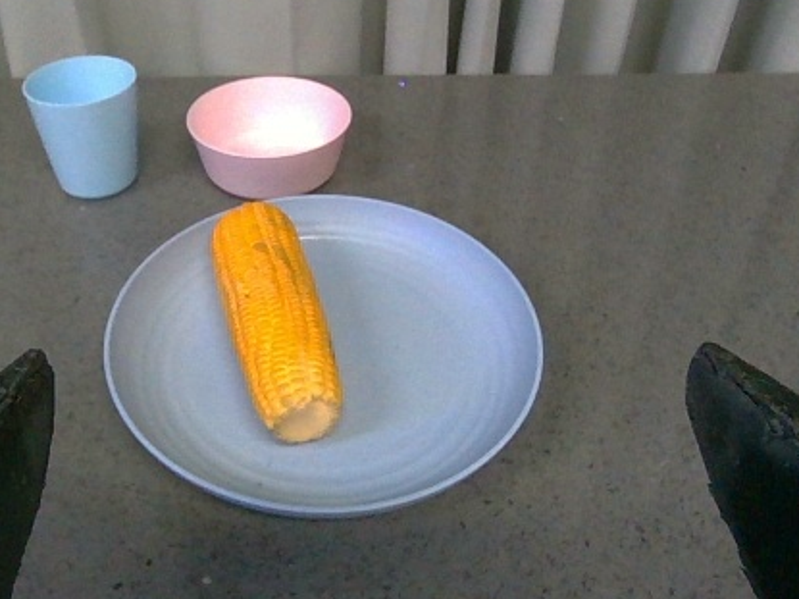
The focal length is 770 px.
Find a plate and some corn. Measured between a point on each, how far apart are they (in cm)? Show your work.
Plate: pixel (434, 326), depth ≈ 42.4 cm
Corn: pixel (272, 303), depth ≈ 37.6 cm
Gap across the image ≈ 8.9 cm
Depth gap = 42.4 - 37.6 = 4.8 cm
Total distance = √(gap across the image² + depth gap²) = √(8.9² + 4.8²) = 10.1 cm
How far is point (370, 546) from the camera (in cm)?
32.3
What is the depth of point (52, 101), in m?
0.540
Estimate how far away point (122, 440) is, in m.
0.368
